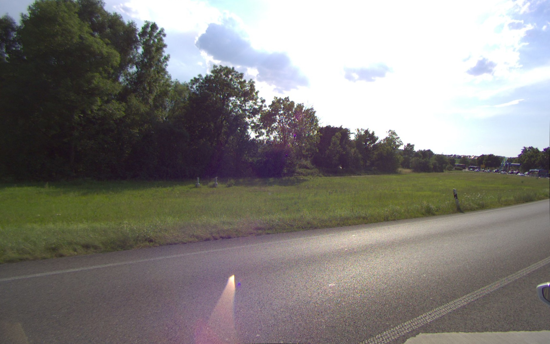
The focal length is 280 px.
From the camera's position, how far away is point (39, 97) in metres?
24.3

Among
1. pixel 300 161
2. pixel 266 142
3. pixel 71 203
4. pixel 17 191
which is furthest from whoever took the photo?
pixel 300 161

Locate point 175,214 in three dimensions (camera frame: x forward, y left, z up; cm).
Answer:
(1128, 408, -155)

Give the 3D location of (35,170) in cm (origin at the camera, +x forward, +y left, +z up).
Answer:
(2473, 2122, 34)

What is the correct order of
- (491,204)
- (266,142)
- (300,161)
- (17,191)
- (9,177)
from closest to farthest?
(491,204), (17,191), (9,177), (266,142), (300,161)

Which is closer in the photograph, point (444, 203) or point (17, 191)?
point (444, 203)

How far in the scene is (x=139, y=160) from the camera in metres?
30.3

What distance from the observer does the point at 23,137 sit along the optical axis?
25.4 meters

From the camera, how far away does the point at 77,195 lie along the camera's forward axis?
16.9 m

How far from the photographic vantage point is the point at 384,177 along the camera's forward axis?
51.5m

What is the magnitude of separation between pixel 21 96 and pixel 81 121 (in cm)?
529

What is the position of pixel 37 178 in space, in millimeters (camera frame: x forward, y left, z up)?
(24920, 21145, -353)

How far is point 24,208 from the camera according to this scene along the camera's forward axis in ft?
39.0

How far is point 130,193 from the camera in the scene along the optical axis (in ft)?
61.0

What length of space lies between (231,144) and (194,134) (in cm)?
666

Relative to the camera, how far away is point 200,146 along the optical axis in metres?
35.4

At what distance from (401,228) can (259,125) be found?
47597mm

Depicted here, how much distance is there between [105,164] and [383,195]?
89.4 ft

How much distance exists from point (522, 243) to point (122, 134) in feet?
106

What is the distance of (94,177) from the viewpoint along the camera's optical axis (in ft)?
92.3

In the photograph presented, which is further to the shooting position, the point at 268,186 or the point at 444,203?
the point at 268,186

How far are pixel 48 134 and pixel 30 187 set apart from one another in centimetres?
1530

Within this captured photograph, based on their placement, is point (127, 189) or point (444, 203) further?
point (127, 189)
